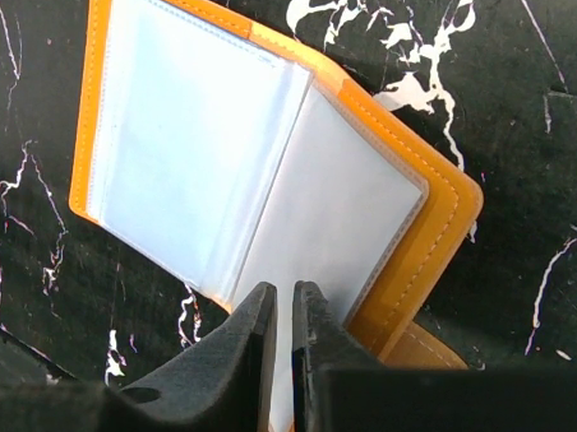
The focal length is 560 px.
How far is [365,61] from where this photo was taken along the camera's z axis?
0.533 feet

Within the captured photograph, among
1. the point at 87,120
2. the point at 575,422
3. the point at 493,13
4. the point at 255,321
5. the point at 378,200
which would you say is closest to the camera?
the point at 575,422

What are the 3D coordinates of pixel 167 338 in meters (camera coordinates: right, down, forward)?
(-0.052, 0.053, 0.242)

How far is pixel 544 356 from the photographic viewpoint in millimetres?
163

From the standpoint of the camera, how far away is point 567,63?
0.137 meters

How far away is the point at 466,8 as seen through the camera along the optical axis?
14.5 cm

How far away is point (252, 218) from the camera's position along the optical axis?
0.630ft

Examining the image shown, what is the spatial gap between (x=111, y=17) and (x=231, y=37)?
0.048 meters

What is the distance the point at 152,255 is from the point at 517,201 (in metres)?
0.136

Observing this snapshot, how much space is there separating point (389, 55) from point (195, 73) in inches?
2.55

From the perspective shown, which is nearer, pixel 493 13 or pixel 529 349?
pixel 493 13

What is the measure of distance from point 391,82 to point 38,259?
0.193 metres

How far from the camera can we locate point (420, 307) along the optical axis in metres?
0.178

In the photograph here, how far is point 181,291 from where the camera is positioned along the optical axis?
0.750 feet

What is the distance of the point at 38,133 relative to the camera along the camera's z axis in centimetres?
24.0

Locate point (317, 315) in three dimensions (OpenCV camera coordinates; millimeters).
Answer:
(6, 21, 114)

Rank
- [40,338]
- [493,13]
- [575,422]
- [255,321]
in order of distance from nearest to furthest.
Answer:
[575,422] < [255,321] < [493,13] < [40,338]

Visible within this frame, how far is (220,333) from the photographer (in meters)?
0.106

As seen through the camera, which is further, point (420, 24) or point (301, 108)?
point (301, 108)

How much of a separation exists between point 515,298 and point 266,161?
3.49 inches

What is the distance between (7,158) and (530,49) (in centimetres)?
22.3

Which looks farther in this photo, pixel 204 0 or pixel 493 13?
pixel 204 0

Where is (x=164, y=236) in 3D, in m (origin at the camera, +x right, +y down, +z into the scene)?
(-0.047, 0.008, 0.213)
